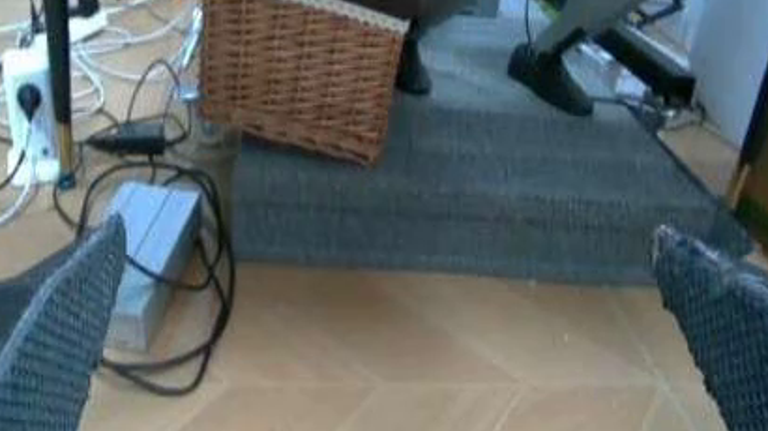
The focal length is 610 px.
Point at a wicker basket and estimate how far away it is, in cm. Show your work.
Pixel: (300, 64)
Edge pixels: (205, 43), (391, 92)
Size in pixels = sqrt((391 - 205)**2 + (92 - 43)**2) = 192 px
Physical size ~ 28.6 cm
Distance = focal length * physical size / size in pixels = 610 * 28.6 / 192 = 90.9 cm
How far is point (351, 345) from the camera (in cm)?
85.9
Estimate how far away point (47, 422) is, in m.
0.090
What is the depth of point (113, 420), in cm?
73.3
